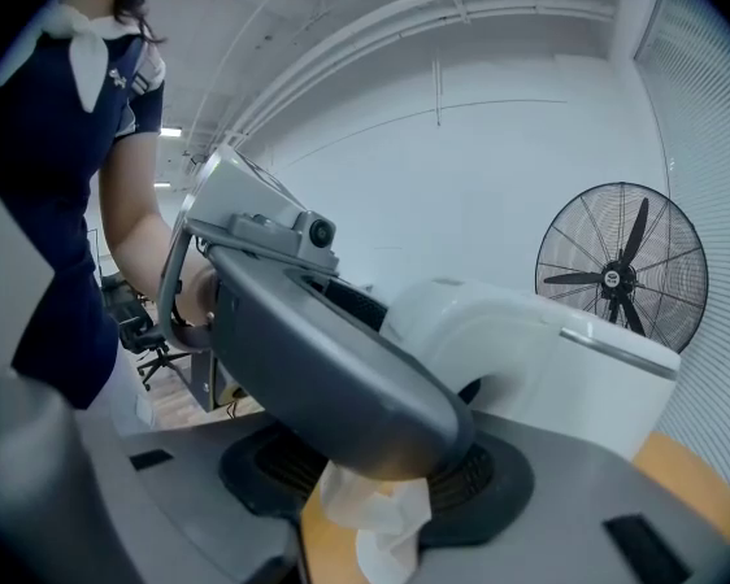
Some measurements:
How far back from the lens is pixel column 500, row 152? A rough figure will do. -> Somewhere near 893mm.
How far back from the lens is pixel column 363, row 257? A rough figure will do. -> Somewhere near 1679mm.
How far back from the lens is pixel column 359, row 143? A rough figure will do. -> Somewhere near 1495mm.
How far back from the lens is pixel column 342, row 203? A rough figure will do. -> Somewhere near 1712mm.
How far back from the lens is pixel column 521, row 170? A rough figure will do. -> Somewhere near 845mm.
